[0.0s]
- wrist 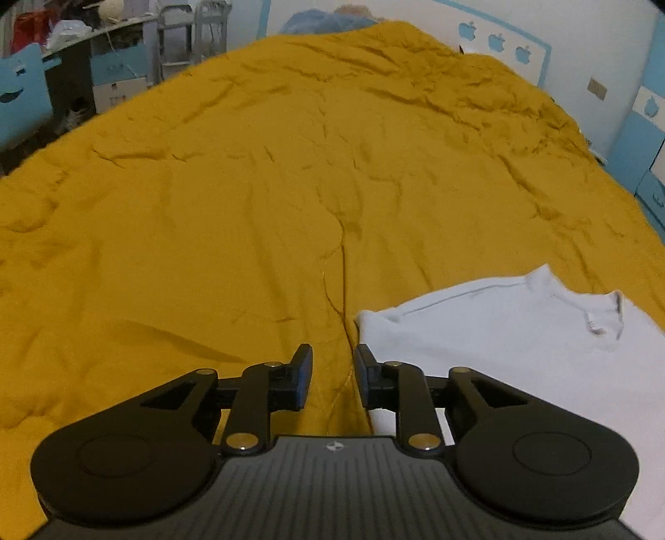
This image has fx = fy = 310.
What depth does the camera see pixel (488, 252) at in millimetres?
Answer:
303 mm from the camera.
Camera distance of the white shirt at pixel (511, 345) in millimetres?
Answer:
It's roughly 212 mm from the lens.
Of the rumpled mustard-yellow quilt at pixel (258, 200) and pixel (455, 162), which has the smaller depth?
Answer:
The rumpled mustard-yellow quilt at pixel (258, 200) is in front.
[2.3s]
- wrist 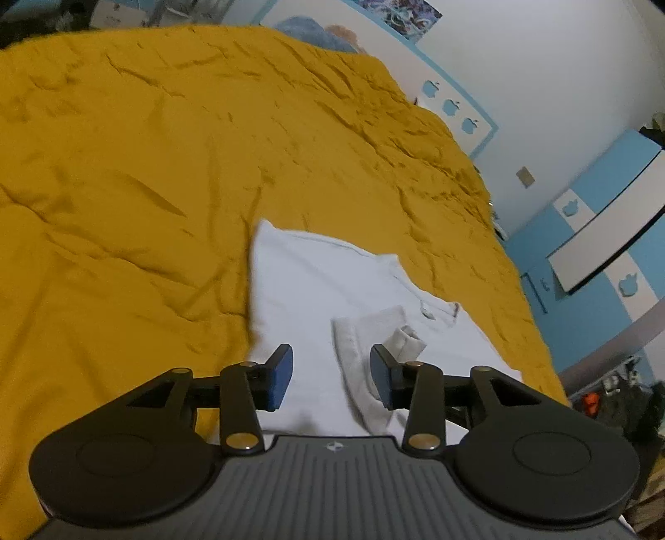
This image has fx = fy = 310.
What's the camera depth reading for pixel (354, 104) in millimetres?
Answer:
1090 mm or so.
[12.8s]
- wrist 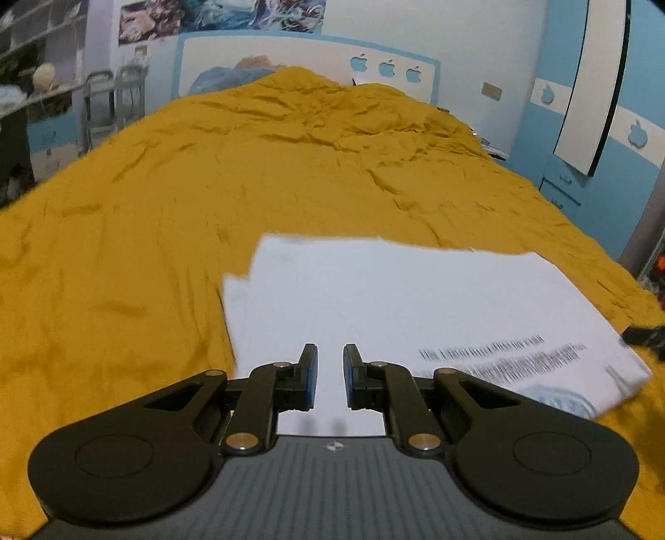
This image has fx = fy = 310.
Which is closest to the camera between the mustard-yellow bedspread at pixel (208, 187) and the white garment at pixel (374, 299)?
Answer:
Closer: the white garment
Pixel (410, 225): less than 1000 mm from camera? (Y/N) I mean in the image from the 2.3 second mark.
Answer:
Y.
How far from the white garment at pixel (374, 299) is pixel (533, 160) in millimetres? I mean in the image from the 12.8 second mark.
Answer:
~2118 mm
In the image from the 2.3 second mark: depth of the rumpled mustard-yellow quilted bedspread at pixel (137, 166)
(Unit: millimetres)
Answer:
Roughly 252 mm.
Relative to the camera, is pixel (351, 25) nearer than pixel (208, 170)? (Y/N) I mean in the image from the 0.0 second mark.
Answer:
N.
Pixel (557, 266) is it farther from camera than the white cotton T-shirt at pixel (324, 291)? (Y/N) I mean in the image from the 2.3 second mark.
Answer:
Y.
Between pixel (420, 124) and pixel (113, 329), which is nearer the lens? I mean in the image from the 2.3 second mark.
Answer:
That would be pixel (113, 329).
